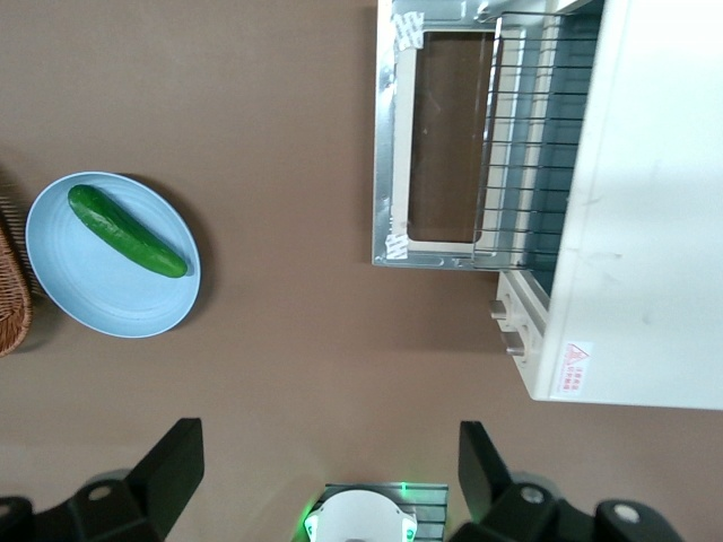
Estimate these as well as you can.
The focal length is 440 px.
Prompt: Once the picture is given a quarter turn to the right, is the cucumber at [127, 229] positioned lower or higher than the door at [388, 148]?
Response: higher

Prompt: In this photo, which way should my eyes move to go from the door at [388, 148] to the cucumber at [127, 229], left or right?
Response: left

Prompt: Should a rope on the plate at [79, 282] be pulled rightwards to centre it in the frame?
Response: yes

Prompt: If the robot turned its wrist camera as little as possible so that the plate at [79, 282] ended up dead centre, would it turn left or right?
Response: left

